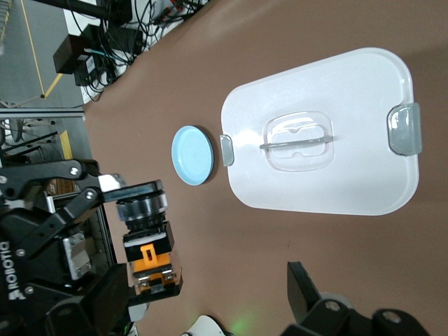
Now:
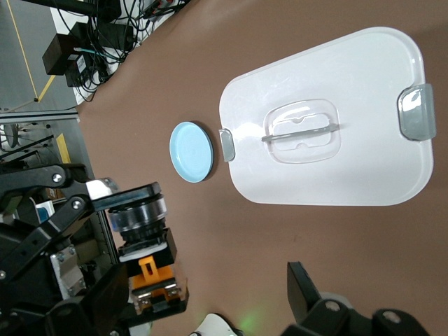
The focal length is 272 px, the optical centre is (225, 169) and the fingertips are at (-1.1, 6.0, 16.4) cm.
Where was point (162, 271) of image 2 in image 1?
[161, 258]
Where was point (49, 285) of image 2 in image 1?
[60, 265]
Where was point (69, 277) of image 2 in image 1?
[78, 259]
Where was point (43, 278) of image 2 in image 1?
[55, 258]
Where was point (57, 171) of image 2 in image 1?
[74, 165]
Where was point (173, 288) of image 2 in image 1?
[170, 273]
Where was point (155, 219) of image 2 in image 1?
[156, 212]
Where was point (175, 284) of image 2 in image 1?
[171, 270]
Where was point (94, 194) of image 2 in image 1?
[104, 187]
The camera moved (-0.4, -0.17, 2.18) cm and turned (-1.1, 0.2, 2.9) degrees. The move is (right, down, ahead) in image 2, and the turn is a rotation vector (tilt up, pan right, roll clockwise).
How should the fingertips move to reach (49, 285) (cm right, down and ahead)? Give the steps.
In image 1: (60, 265)
Lens distortion: small
With the camera's turn undone = (60, 265) rotated by (1.1, -0.2, -2.9) degrees = (65, 268)
Parallax in y = 268 - 285 = -17 px
Pixels from centre = 268 - 169 = 99 px
Depth = (focal length * move down - pixels from centre * move ahead) / parallax = (272 * (-0.17) - 99 * 2.18) / (-17) = (-46.24 - 215.82) / (-17) = -262.06 / (-17) = 15.4 cm
Right of the camera: about -10.1 cm
Down from the camera: about 6.7 cm
From the fingertips = (right, down, depth) - fingertips = (-10.1, 6.7, 15.4) - (-1.1, 6.0, 16.4) = (-9.0, 0.7, -1.0) cm
Between the fingers? no
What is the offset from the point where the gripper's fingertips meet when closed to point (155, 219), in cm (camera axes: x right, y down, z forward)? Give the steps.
In image 1: (156, 212)
Lens distortion: small
With the camera's turn undone = (156, 212) rotated by (1.1, -0.2, -2.9) degrees = (157, 210)
Parallax in y = 210 - 219 = -9 px, too small to triangulate
Estimated depth: about 15.9 cm
Right of the camera = (x - centre x) * depth / focal length = (155 - 225) * 15.9 / 272 = -4.1 cm
Down from the camera = (y - centre y) * depth / focal length = (219 - 169) * 15.9 / 272 = 2.9 cm
From the fingertips = (right, down, depth) - fingertips = (-4.1, 2.9, 15.9) - (-1.1, 6.0, 16.4) = (-3.0, -3.1, -0.5) cm
Between the fingers? no
